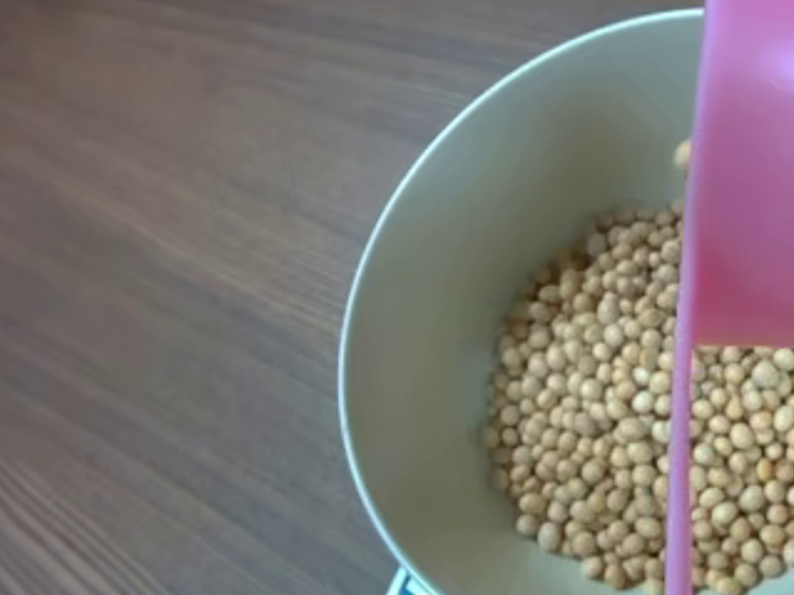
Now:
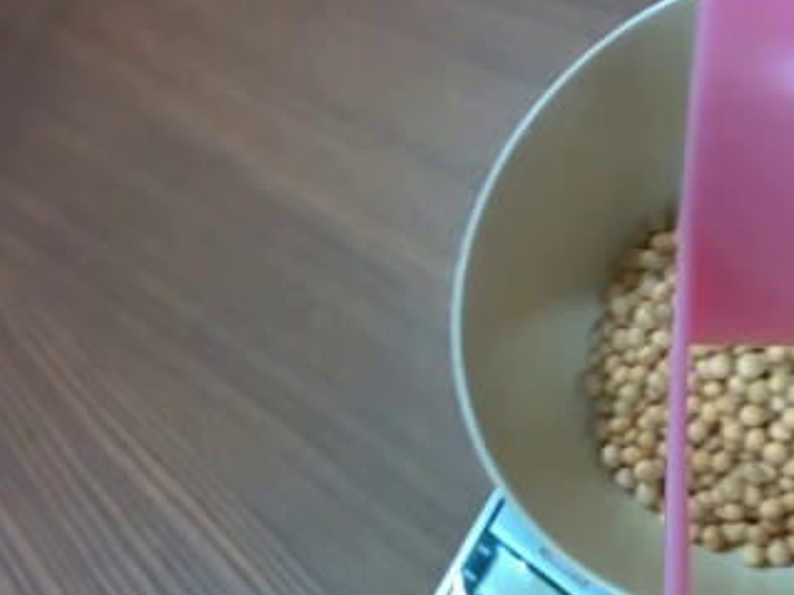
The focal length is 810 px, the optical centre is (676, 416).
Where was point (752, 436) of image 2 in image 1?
[643, 472]
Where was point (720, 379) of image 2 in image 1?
[612, 420]
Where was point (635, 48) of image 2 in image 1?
[502, 112]
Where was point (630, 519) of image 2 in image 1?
[536, 566]
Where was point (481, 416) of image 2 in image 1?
[370, 478]
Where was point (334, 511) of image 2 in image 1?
[255, 584]
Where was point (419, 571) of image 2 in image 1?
out of view
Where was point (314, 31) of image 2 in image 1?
[213, 108]
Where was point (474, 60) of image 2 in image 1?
[371, 128]
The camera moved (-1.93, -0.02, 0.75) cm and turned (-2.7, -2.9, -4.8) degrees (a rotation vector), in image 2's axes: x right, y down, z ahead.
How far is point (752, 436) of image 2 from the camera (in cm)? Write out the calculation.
Same point in image 1: (643, 472)
Lens distortion: small
Without the rotation = (643, 472) rotated by (2.7, 2.9, 4.8) degrees = (681, 433)
Disparity in x = 681 − 752 = -71 px
Pixels from centre = 681 − 676 = 5 px
Depth = (focal length × move right − pixels from centre × move ahead) / disparity = (810 × (-1.93) − 5 × 0.75) / (-71) = (-1563.3 − 3.75) / (-71) = -1567.05 / (-71) = 22.1 cm
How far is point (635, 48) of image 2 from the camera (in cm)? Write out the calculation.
Same point in image 1: (502, 112)
Lens distortion: small
Without the rotation = (502, 112) rotated by (2.7, 2.9, 4.8) degrees = (569, 59)
Disparity in x = 569 − 635 = -66 px
Pixels from centre = 569 − 676 = -107 px
Depth = (focal length × move right − pixels from centre × move ahead) / disparity = (810 × (-1.93) − (-107) × 0.75) / (-66) = (-1563.3 − (-80.25)) / (-66) = -1483.05 / (-66) = 22.5 cm
